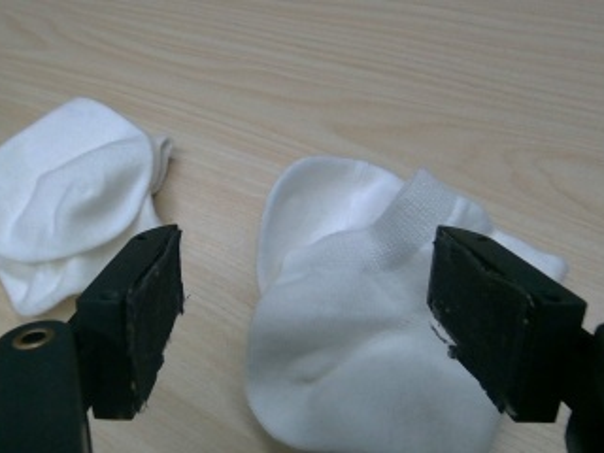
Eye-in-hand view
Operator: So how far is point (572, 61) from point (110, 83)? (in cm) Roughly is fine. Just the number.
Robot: 25
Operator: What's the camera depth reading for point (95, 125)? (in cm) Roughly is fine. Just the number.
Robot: 18
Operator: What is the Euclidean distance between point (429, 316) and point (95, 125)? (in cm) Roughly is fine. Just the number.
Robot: 16
